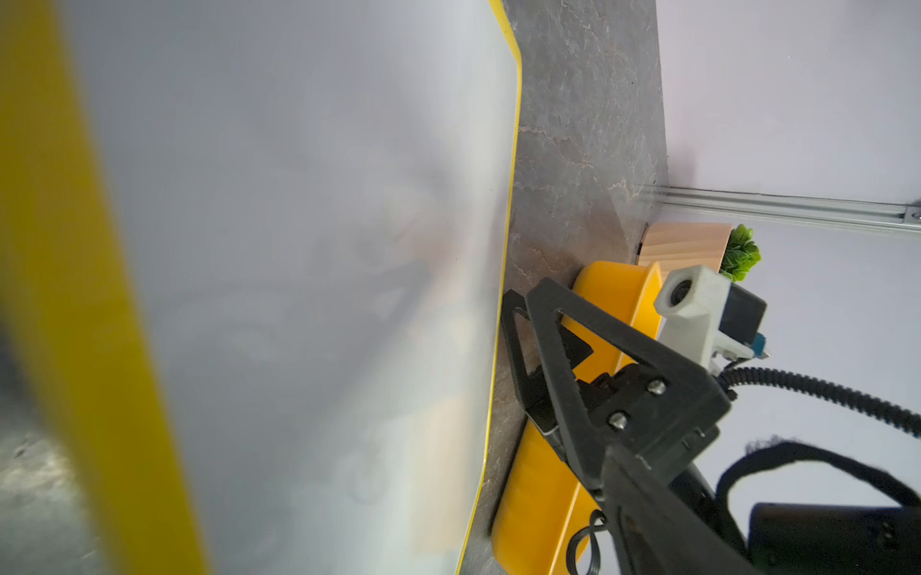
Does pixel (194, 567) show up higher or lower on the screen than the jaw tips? Lower.
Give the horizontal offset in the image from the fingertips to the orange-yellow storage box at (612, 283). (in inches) Right 6 inches.
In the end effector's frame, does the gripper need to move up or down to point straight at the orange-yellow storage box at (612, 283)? Down.
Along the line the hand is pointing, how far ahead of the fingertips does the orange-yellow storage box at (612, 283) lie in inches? 9 inches.
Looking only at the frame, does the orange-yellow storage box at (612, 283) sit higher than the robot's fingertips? Yes.
